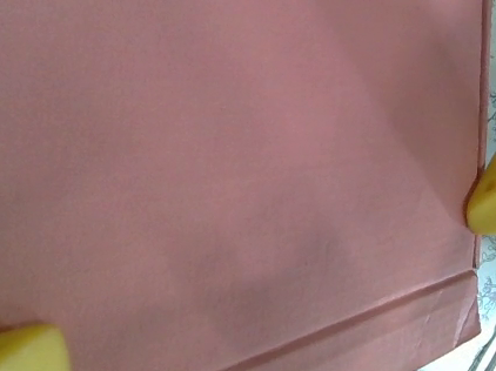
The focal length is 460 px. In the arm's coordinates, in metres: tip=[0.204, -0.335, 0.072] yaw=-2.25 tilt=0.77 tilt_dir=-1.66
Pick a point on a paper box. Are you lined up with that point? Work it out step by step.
Paper box: at (198, 150)
Spot straight below the gripper: (216, 304)
Error right in the picture ~ -0.005 m
Error up in the picture ~ 0.040 m
Picture right, in the arm's axes = (cos(yaw), sin(yaw)) = (cos(-2.25), sin(-2.25)) = (-0.628, -0.778)
Picture up, in the arm's axes = (-sin(yaw), cos(yaw)) = (0.778, -0.628)
Move = error right * picture right + error up * picture up = -0.005 * (-0.628, -0.778) + 0.040 * (0.778, -0.628) = (0.034, -0.021) m
Target = tip + move = (0.204, -0.335) + (0.034, -0.021) = (0.238, -0.356) m
Length of the move = sqrt(0.034**2 + (-0.021)**2) = 0.040 m
Lined up (within 0.02 m)? 0.040 >= 0.02, so no
